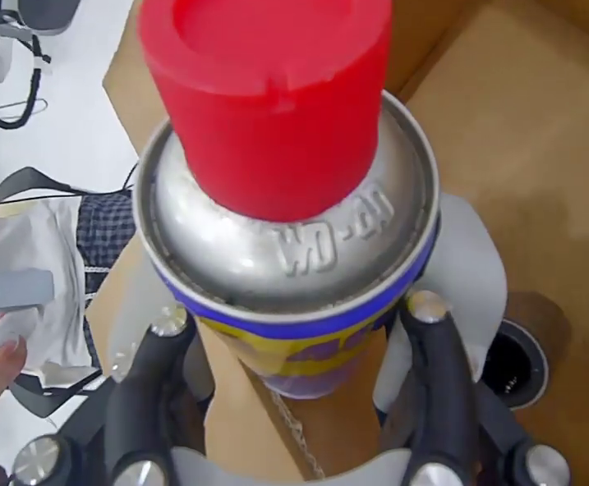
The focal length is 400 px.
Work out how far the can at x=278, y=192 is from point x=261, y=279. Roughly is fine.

around 2 centimetres

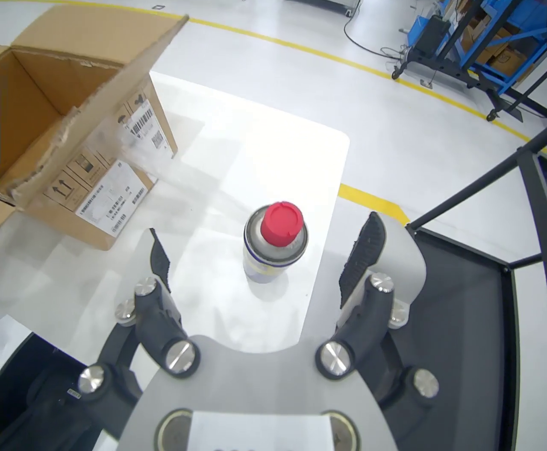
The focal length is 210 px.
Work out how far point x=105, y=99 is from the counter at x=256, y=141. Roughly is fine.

around 30 centimetres

